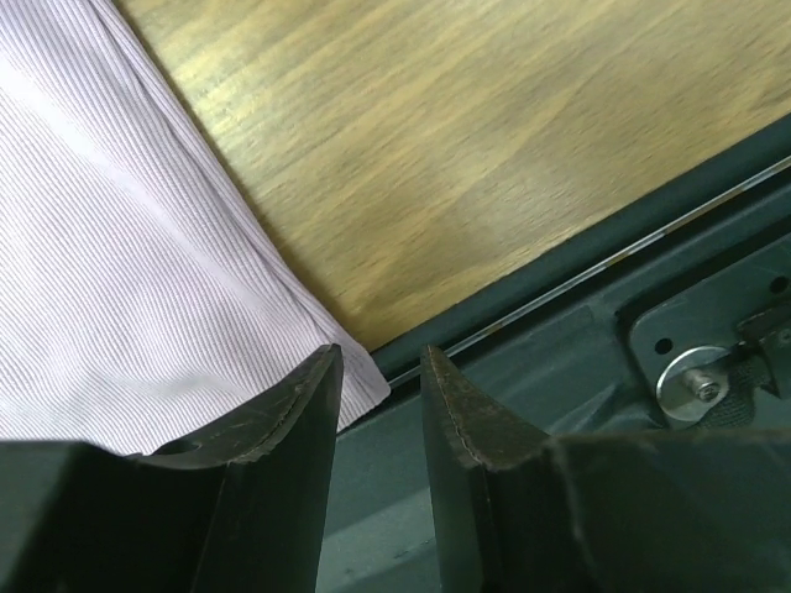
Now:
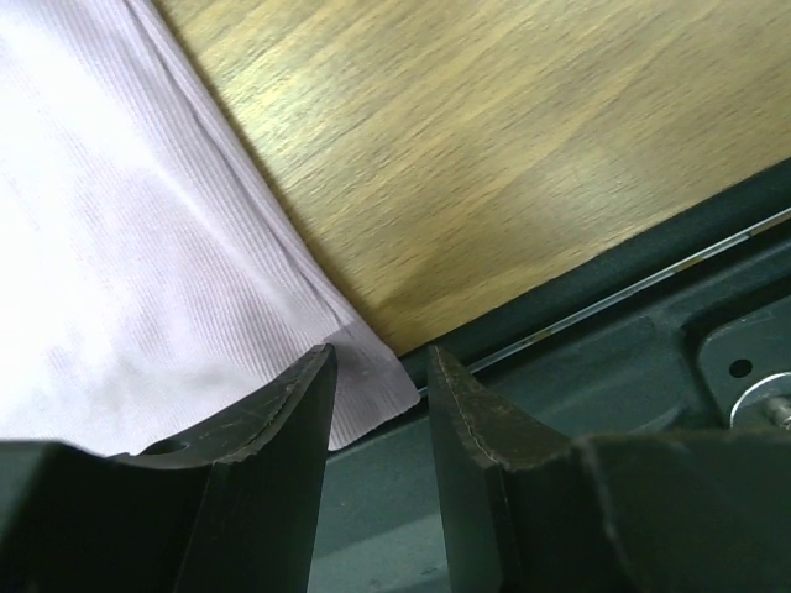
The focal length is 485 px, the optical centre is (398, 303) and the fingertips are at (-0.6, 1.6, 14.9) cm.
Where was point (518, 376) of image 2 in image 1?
[477, 364]
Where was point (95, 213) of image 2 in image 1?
[63, 224]
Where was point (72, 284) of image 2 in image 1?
[36, 297]
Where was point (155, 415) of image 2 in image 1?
[125, 426]
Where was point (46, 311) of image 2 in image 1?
[6, 326]
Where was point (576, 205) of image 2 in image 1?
[524, 209]
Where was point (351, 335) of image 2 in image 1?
[326, 334]
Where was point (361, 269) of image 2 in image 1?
[332, 272]
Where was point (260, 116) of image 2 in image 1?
[233, 130]
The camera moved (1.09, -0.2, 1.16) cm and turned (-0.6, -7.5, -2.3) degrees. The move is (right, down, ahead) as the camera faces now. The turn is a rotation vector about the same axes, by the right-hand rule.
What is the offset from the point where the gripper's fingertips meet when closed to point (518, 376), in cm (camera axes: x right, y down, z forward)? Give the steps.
Match in image 1: (477, 364)
Lens distortion: small
With the camera's turn undone = (477, 364) rotated by (0.6, 7.5, 2.3) degrees = (541, 365)
Disparity in x = 541 − 518 = 23 px
Pixels from centre = 541 − 398 = 143 px
Depth = (focal length × move right − pixels from centre × move ahead) ÷ disparity = (485 × 1.09 − 143 × 1.16) ÷ 23 = (528.65 − 165.88) ÷ 23 = 362.77 ÷ 23 = 15.8 cm
Right of the camera = (x − centre x) × depth ÷ focal length = (518 − 398) × 15.8 ÷ 485 = 3.9 cm
Down from the camera = (y − centre y) × depth ÷ focal length = (376 − 303) × 15.8 ÷ 485 = 2.4 cm
Offset = (right, down, depth) − fingertips = (3.9, 2.4, 15.8) − (-0.6, 1.6, 14.9) = (4.5, 0.8, 0.9) cm
Would closing now pinch that exact spot? maybe
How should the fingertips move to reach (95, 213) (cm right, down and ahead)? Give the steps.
Match in image 1: (63, 224)
Lens distortion: small
With the camera's turn undone = (63, 224) rotated by (0.6, 7.5, 2.3) degrees = (152, 214)
Disparity in x = 152 − 95 = 57 px
Pixels from centre = 152 − 398 = -246 px
Depth = (focal length × move right − pixels from centre × move ahead) ÷ disparity = (485 × 1.09 − (-246) × 1.16) ÷ 57 = (528.65 − (-285.36)) ÷ 57 = 814.01 ÷ 57 = 14.3 cm
Right of the camera ≈ -9.1 cm
Down from the camera ≈ -2.7 cm
Offset = (right, down, depth) − fingertips = (-9.1, -2.7, 14.3) − (-0.6, 1.6, 14.9) = (-8.5, -4.3, -0.6) cm
Would closing now pinch that exact spot? no
